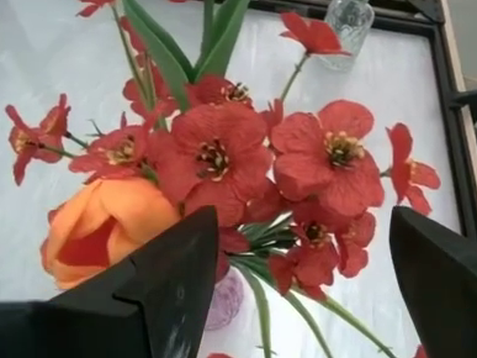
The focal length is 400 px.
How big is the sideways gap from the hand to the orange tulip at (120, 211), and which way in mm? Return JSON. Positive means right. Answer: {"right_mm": -47}
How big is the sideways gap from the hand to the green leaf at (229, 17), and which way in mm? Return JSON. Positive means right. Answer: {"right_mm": -27}
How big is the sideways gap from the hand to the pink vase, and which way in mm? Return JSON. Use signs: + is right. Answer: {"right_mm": -46}
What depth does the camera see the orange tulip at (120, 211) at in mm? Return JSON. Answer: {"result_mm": 96}
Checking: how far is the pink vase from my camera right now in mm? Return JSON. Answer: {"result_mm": 396}
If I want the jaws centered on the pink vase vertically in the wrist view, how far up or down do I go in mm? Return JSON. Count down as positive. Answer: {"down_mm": 209}
